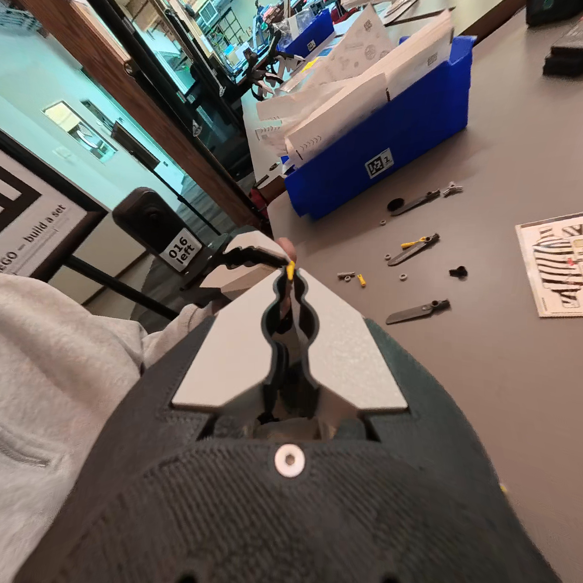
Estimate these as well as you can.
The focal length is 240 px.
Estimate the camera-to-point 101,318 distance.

Depth: 326 millimeters.

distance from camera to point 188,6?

Maybe 4967 millimeters.

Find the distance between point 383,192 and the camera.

The depth is 394 millimeters.

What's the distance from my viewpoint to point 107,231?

Roughly 3351 millimeters from the viewpoint.

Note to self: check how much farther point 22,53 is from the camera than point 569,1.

2989 millimeters.

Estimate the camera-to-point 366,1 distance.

Maybe 768 millimeters.

